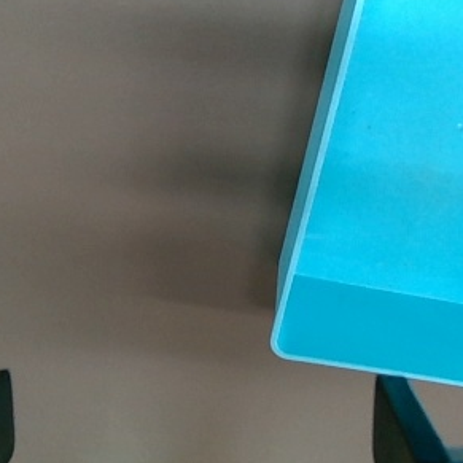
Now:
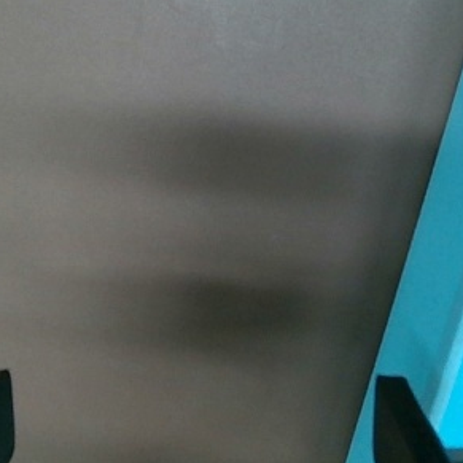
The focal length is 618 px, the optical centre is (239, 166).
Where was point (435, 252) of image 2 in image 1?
[320, 107]
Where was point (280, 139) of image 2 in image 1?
[232, 43]
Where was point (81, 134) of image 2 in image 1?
[108, 44]
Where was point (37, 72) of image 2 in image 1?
[77, 6]
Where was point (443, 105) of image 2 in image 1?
[332, 19]
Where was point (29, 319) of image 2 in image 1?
[80, 163]
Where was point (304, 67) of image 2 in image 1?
out of view
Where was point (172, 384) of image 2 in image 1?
[172, 200]
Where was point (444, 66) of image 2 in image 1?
out of view
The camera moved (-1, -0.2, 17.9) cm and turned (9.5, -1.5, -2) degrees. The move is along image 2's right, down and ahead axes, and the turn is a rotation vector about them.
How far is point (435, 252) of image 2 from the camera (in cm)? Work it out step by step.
Same point in image 1: (320, 107)
Lens distortion: small
With the camera's turn undone = (320, 107) rotated by (-9.5, 1.5, 2) degrees = (337, 213)
Shift in x = 337 - 435 = -98 px
Pixels from centre = 337 - 239 = 98 px
Depth = (focal length · move right - pixels from centre · move ahead) / shift = (618 · (-1) - 98 · 17.9) / (-98) = (-618 - 1754.2) / (-98) = -2372.2 / (-98) = 24.2 cm
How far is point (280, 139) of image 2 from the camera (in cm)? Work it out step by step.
Same point in image 1: (232, 43)
Lens distortion: small
With the camera's turn undone = (232, 43) rotated by (-9.5, 1.5, 2) degrees = (251, 147)
Shift in x = 251 - 280 = -29 px
Pixels from centre = 251 - 239 = 12 px
Depth = (focal length · move right - pixels from centre · move ahead) / shift = (618 · (-1) - 12 · 17.9) / (-29) = (-618 - 214.8) / (-29) = -832.8 / (-29) = 28.7 cm
